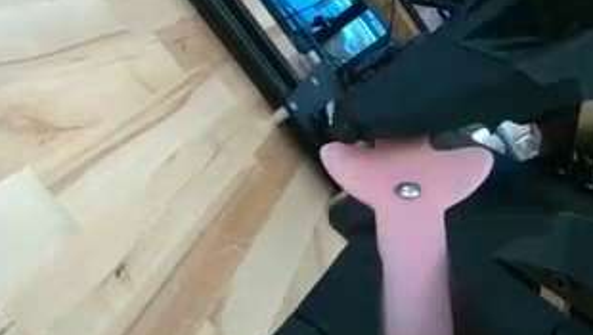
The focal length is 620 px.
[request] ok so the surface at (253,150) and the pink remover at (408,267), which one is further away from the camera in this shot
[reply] the surface at (253,150)
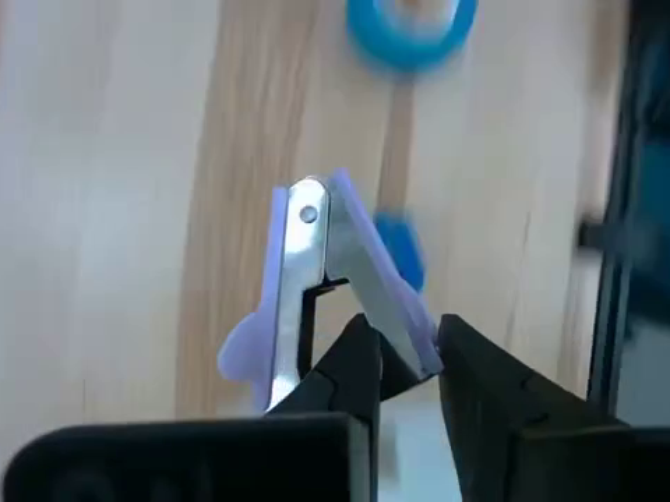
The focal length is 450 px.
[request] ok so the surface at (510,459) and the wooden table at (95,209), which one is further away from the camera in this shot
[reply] the wooden table at (95,209)
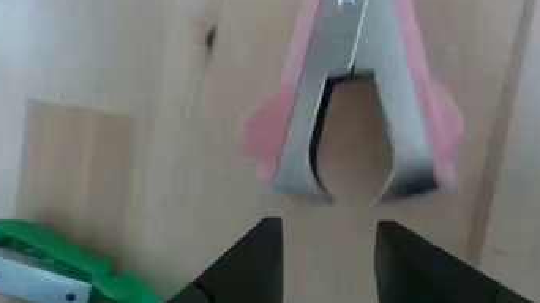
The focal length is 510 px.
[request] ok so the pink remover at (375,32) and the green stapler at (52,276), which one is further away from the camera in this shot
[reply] the green stapler
